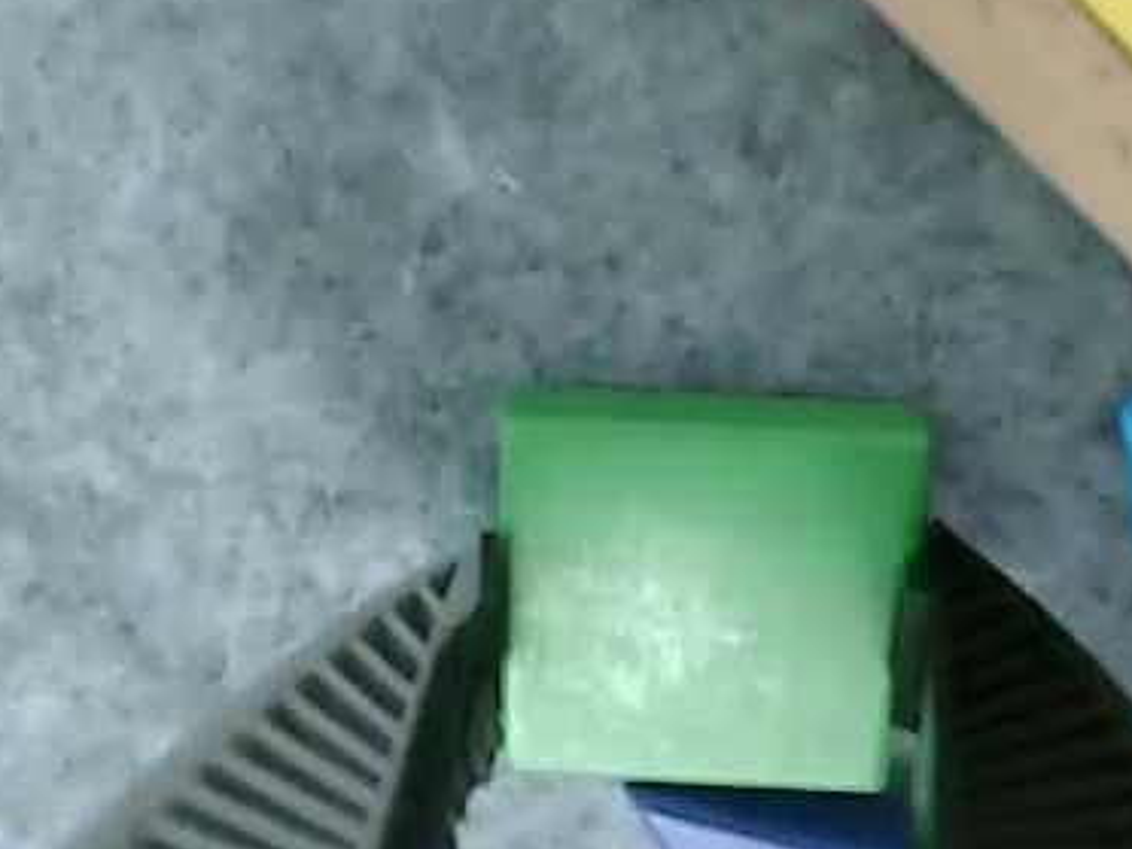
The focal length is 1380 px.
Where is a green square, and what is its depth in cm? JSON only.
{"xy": [710, 552], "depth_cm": 11.3}
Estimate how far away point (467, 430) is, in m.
0.122
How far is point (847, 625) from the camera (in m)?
0.115
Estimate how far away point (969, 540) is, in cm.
12.4
